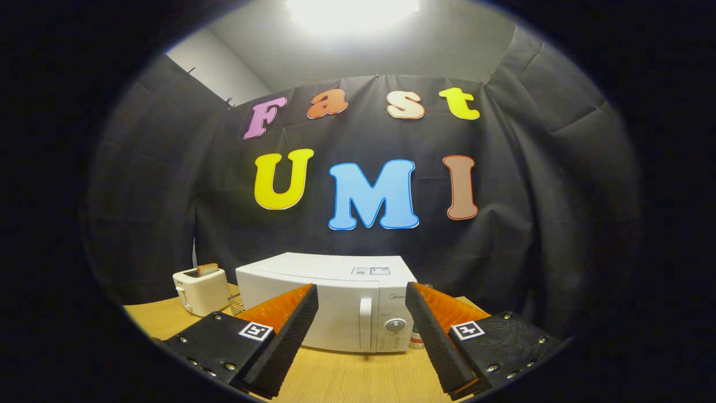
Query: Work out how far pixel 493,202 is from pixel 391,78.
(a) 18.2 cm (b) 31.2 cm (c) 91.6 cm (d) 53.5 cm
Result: c
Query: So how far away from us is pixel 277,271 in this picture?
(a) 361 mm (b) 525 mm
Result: a
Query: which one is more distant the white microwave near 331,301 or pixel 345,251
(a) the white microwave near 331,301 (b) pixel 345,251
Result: b
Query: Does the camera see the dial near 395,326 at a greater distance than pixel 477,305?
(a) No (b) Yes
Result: a
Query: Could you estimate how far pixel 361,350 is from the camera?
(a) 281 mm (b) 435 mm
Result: a
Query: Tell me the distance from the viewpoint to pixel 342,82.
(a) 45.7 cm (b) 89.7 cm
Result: b
